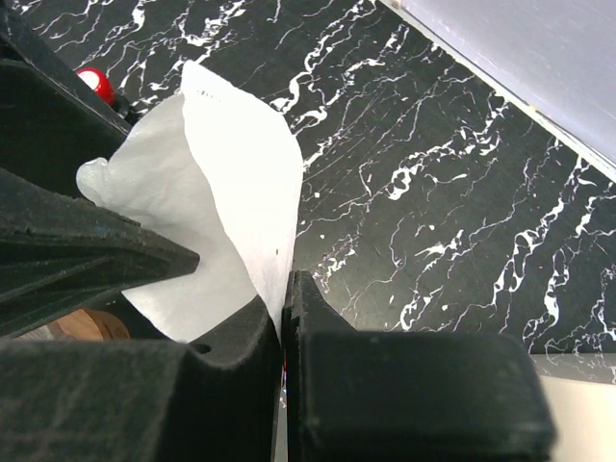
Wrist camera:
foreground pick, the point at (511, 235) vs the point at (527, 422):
The point at (527, 422).
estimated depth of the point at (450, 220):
43.5 cm.
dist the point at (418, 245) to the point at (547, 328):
16.7 cm.
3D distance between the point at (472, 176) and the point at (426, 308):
16.6 cm.
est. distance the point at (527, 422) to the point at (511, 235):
46.0 cm.
